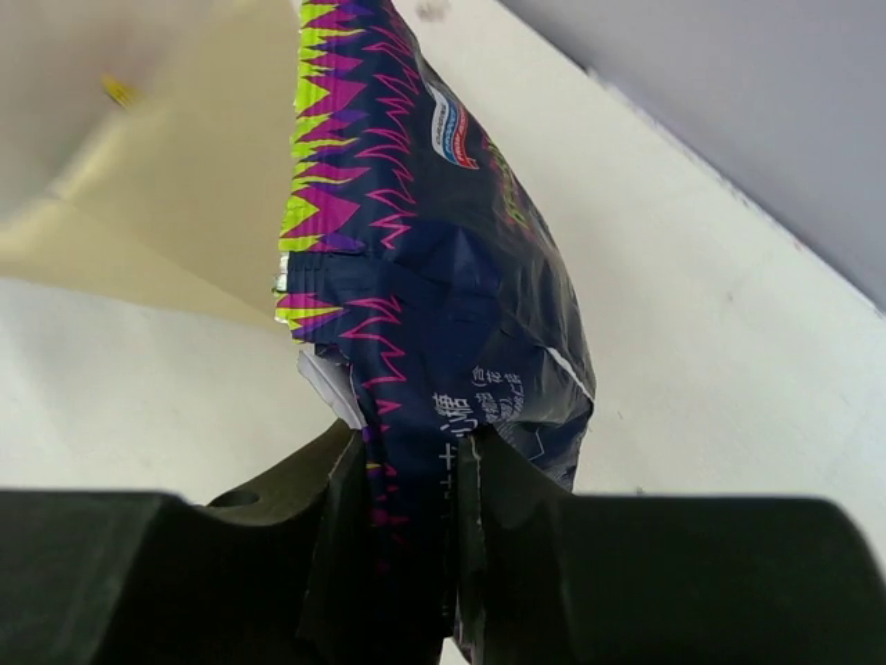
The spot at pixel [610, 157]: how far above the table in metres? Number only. 0.000
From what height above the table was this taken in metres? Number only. 0.404
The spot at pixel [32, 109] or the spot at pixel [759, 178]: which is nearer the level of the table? spot at pixel [759, 178]
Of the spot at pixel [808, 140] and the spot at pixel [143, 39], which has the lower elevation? spot at pixel [808, 140]
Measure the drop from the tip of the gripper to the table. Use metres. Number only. 0.258
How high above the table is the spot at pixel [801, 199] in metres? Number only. 0.029
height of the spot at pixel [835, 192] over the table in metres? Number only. 0.055
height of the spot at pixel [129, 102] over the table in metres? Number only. 0.111
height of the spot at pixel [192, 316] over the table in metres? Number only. 0.000
